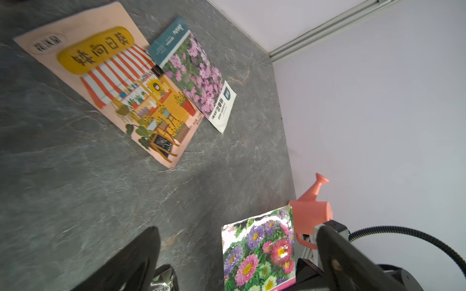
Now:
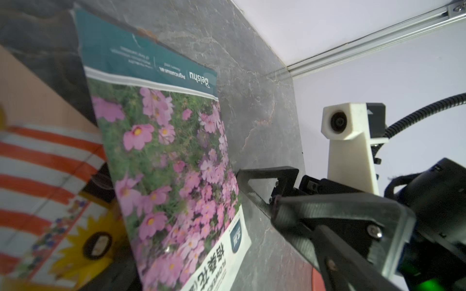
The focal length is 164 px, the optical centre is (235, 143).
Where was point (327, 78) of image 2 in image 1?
[300, 59]
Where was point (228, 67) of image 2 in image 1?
[209, 42]
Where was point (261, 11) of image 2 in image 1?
[234, 10]
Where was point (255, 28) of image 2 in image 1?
[233, 22]
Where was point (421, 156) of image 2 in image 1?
[371, 111]
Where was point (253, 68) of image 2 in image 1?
[229, 46]
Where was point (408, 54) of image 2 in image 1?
[357, 34]
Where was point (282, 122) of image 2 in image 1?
[257, 87]
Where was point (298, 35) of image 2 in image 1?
[268, 25]
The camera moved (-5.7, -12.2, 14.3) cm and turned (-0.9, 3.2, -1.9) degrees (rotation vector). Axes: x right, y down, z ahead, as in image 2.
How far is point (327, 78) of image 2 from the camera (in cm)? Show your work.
Match in image 1: (300, 59)
Lens distortion: small, but non-square pixels can throw off triangulation
Depth ≈ 50.2 cm
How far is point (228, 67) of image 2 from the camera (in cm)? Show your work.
Match in image 1: (209, 42)
Lens distortion: small, but non-square pixels can throw off triangulation
Depth ≈ 19.3 cm
